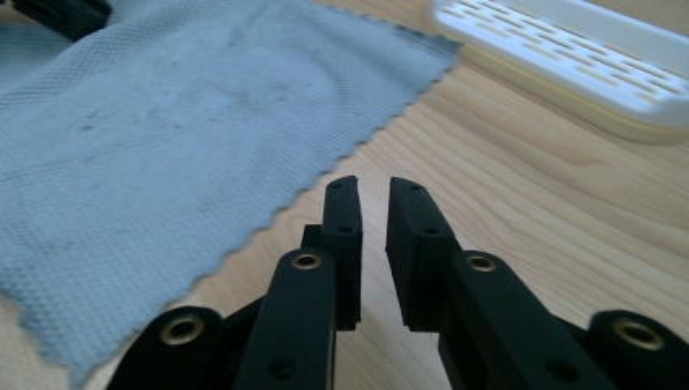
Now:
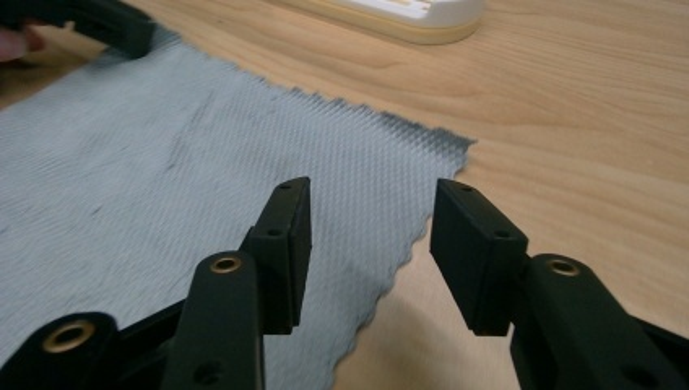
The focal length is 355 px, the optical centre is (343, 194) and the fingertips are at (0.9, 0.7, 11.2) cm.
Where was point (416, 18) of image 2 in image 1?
[636, 110]
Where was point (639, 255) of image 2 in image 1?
out of view
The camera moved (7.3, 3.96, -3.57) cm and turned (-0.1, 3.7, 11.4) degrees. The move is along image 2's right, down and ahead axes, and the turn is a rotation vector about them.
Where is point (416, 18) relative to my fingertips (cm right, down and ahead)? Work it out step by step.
Same point in image 1: (636, 110)
Lens distortion: small
Corrected for the turn = (636, 110) rotated by (0.1, -3.7, -11.4) degrees = (579, 62)
Parallax in x = 579 − 416 = 163 px
Pixels from centre = 579 − 343 = 236 px
Depth = (focal length × move right − pixels from centre × move ahead) ÷ parallax = (355 × 7.3 − 236 × (-3.57)) ÷ 163 = (2591.5 − (-842.52)) ÷ 163 = 3434.02 ÷ 163 = 21.1 cm
Right of the camera = (x − centre x) × depth ÷ focal length = (416 − 343) × 21.1 ÷ 355 = 4.3 cm
Down from the camera = (y − centre y) × depth ÷ focal length = (18 − 194) × 21.1 ÷ 355 = -10.5 cm
From the fingertips = (right, down, depth) − fingertips = (4.3, -10.5, 21.1) − (0.9, 0.7, 11.2) = (3.4, -11.2, 9.9) cm
Between the fingers? no
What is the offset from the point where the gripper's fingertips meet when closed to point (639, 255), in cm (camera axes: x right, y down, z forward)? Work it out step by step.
Same point in image 1: out of view, so can't triangulate
Depth ≈ 13.1 cm
Right of the camera = (x − centre x) × depth ÷ focal length = (639 − 343) × 13.1 ÷ 355 = 10.9 cm
Down from the camera = (y − centre y) × depth ÷ focal length = (255 − 194) × 13.1 ÷ 355 = 2.3 cm
From the fingertips = (right, down, depth) − fingertips = (10.9, 2.3, 13.1) − (0.9, 0.7, 11.2) = (10.0, 1.6, 1.9) cm
Between the fingers? no
